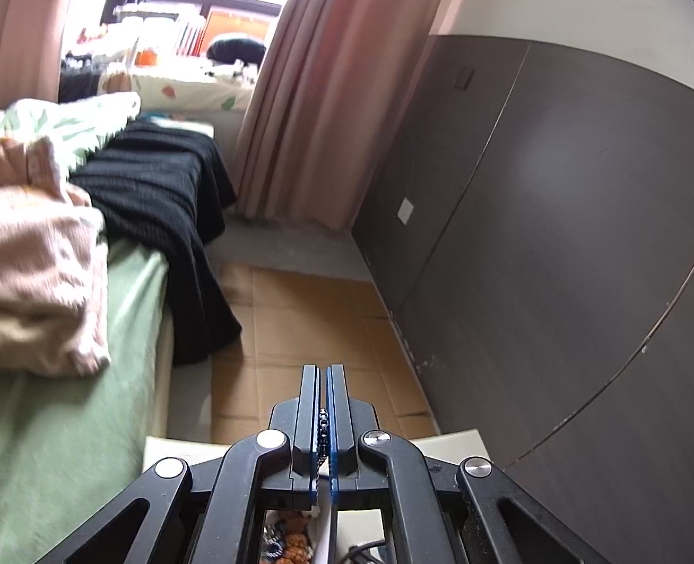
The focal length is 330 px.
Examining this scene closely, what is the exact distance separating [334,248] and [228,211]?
1.797ft

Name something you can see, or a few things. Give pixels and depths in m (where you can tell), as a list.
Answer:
- black knit throw (170, 197)
- green sheet (26, 425)
- pale table (456, 438): 0.407 m
- dark beaded chain (323, 425)

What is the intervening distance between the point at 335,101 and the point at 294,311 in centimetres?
91.9

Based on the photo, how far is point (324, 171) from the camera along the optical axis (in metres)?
1.50

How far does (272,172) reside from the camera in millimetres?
1411

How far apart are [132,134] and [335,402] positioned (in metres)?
1.07

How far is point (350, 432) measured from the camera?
0.09 m

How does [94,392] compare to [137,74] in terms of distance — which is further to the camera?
[137,74]

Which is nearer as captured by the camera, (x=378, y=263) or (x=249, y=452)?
(x=249, y=452)

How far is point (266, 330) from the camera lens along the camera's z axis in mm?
1046

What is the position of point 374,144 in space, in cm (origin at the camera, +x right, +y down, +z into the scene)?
(13.6, -64.4, 143.2)

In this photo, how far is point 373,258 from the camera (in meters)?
1.54

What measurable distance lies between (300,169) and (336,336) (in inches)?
31.62

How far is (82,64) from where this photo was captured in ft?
3.20

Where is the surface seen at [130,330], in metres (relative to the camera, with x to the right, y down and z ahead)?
(-0.288, 0.065, 0.365)

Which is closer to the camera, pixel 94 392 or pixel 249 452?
pixel 249 452

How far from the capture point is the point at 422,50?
47.74 inches

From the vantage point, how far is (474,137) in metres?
0.98
